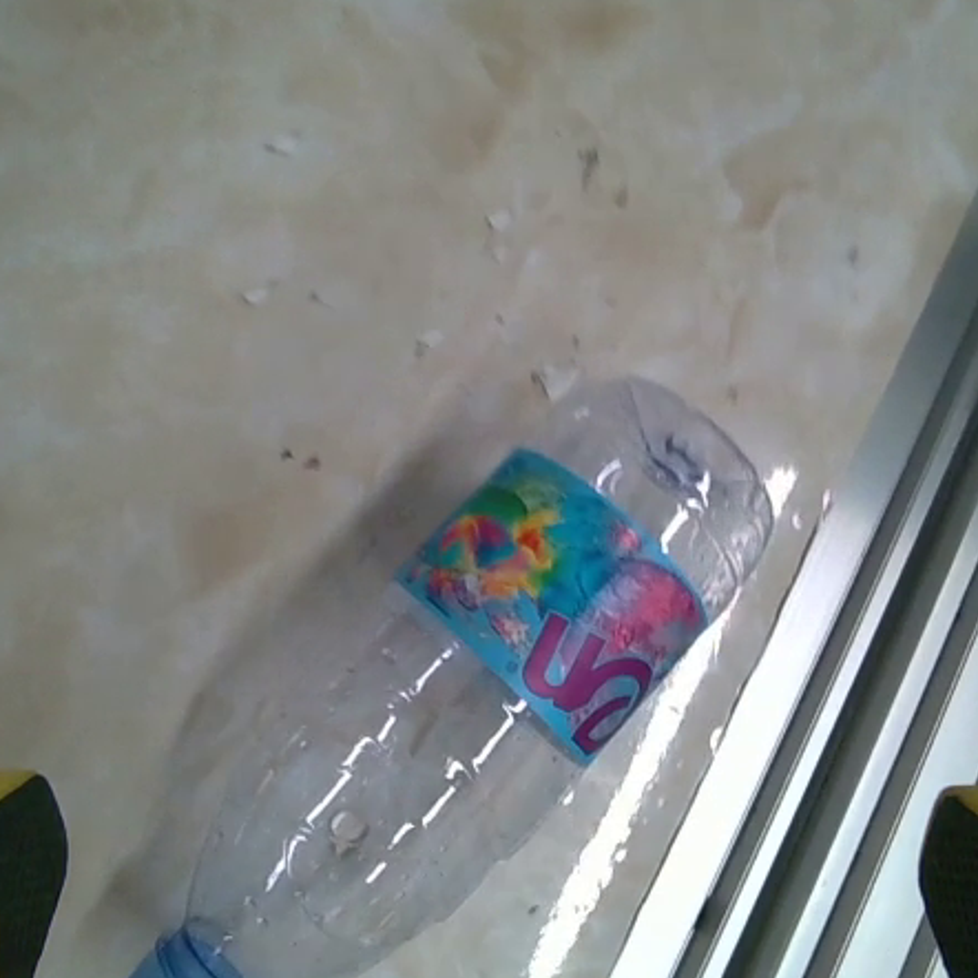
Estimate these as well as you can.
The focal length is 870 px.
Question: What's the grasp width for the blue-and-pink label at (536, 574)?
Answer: It's about 6.3cm across.

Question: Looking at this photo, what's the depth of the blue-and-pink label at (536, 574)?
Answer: The camera is 19.8cm from the blue-and-pink label at (536, 574).

